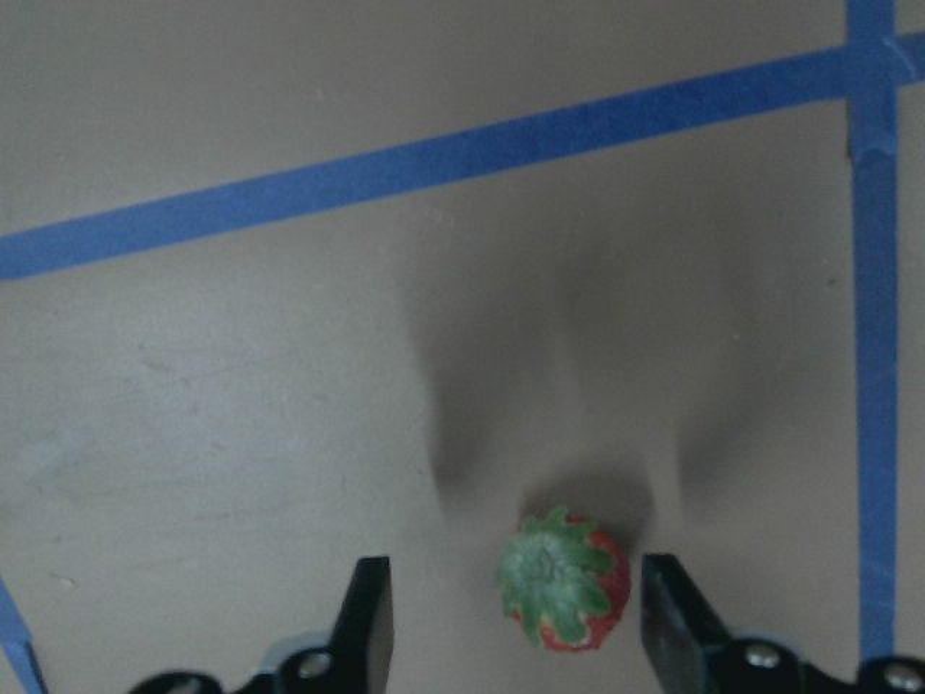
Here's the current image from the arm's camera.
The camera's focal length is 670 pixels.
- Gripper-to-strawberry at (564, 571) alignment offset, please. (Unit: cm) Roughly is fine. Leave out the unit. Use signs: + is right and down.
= [1, -1]
